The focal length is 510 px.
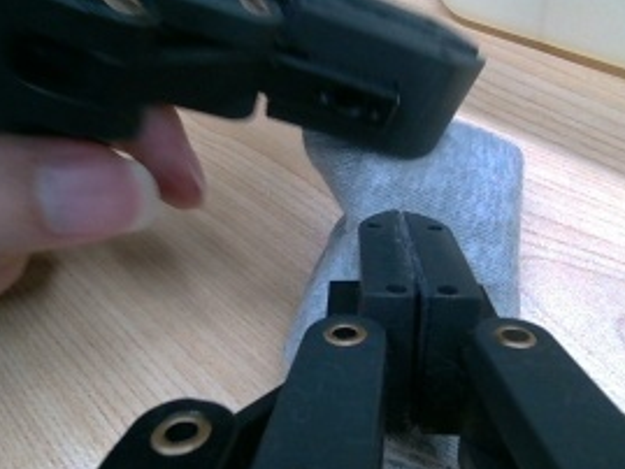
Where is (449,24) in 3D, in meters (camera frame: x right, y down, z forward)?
(0.055, -0.084, 0.197)

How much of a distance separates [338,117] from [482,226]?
3.6 cm

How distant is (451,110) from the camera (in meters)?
0.093

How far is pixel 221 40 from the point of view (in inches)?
3.31

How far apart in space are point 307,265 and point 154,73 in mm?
75

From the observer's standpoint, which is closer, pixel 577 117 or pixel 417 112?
pixel 417 112

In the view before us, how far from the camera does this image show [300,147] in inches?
6.78

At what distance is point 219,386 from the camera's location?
12.6 cm

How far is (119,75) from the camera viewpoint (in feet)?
0.253

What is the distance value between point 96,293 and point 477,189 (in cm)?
11.1

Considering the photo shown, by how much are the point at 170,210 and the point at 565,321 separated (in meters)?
0.120

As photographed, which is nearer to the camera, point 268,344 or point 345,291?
point 345,291

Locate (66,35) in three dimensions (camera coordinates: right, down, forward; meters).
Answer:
(-0.033, -0.027, 0.072)

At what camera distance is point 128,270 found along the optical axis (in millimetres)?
154

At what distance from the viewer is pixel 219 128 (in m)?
0.186

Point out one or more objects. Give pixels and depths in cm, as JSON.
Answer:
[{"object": "small grey cloth", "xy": [447, 193], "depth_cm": 9.6}]

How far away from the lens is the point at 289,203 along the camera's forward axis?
0.519 ft

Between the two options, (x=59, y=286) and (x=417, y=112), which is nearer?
(x=417, y=112)
